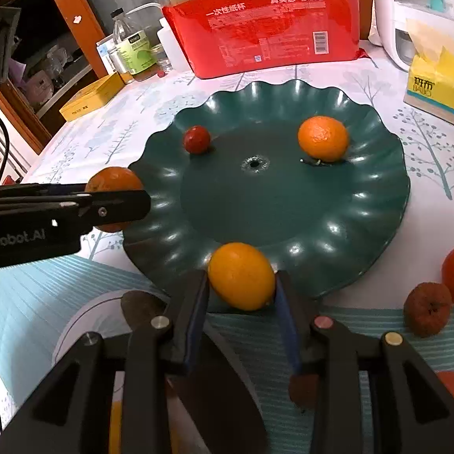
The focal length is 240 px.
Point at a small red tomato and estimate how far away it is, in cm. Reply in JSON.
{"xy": [197, 139], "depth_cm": 21.7}
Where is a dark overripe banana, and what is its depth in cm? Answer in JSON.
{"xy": [216, 388], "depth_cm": 9.7}
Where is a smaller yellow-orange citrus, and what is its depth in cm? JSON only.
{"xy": [242, 275], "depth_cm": 10.3}
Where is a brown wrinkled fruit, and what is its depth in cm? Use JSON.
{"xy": [427, 309], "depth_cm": 9.0}
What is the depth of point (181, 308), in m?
0.08
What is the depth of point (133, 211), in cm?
13.3
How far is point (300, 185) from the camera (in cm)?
17.7
